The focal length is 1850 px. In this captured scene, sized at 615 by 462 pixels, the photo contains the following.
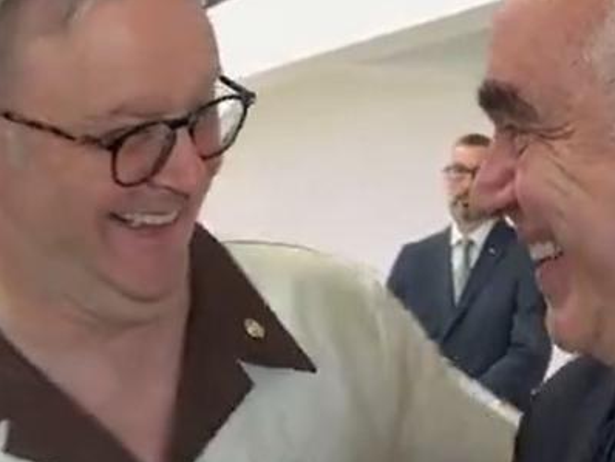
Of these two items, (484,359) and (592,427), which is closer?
(592,427)

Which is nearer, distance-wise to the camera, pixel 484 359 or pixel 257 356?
pixel 257 356

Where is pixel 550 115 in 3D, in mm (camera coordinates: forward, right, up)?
(1419, 187, 89)

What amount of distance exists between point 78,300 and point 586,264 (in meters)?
0.46

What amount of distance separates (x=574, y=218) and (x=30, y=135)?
1.51 feet

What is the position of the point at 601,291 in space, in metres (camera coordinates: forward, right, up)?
(1.42, 0.23, -0.05)

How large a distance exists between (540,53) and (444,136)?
7.30m

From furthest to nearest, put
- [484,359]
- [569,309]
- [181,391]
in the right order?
[484,359], [181,391], [569,309]

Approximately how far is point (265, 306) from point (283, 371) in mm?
70

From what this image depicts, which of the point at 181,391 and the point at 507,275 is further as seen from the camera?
the point at 507,275

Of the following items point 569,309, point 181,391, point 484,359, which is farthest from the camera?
point 484,359

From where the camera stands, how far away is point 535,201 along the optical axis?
1447 millimetres

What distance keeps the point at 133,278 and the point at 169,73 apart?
183 millimetres

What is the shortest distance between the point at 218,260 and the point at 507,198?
1.27 feet

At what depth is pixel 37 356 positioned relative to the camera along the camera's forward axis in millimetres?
1667

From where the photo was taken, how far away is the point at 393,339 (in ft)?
6.12

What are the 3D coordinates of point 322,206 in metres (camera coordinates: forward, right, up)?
(10.25, 0.08, 0.14)

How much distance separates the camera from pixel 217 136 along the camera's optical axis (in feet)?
5.18

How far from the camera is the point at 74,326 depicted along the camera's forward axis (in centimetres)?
166

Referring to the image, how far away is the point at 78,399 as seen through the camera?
5.49 ft

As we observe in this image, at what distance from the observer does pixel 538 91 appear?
142cm

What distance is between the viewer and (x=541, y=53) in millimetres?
1413

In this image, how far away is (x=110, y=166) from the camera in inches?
59.8
